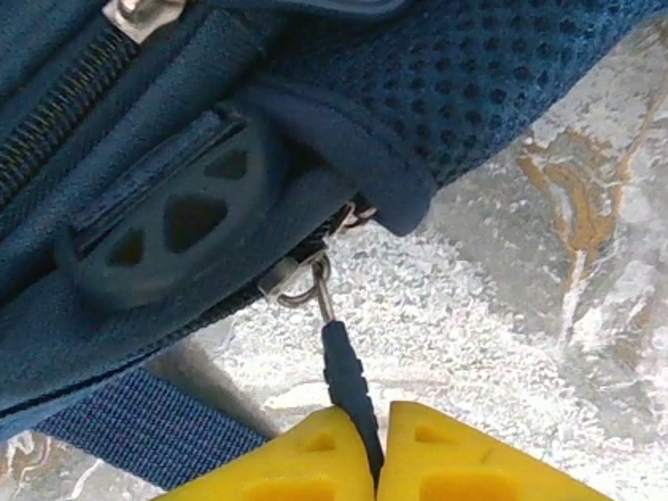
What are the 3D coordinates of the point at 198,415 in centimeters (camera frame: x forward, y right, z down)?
(16.7, -3.5, 4.3)

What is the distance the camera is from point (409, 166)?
3.58 inches

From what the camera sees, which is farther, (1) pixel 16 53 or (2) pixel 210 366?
(2) pixel 210 366

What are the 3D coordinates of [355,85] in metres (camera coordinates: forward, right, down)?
(0.095, 0.003, -0.026)

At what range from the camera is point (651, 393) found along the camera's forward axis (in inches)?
5.80

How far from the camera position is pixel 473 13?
92 millimetres

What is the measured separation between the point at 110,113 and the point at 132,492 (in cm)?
12.0

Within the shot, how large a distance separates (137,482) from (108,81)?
0.122 metres

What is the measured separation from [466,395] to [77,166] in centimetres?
10.6

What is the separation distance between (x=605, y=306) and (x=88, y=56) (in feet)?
0.409

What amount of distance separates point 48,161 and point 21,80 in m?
0.013

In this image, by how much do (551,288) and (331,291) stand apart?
0.182 ft

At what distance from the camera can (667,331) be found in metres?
0.146

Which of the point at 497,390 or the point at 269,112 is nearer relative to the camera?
the point at 269,112

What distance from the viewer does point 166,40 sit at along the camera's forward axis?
3.81 inches

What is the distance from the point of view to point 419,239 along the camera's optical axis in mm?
159

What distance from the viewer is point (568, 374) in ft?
0.497

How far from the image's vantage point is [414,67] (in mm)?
93

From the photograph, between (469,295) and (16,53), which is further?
(469,295)

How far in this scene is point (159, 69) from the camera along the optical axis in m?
0.098

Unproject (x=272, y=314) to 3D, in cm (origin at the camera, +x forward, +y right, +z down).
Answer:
(16.7, -1.6, 1.7)
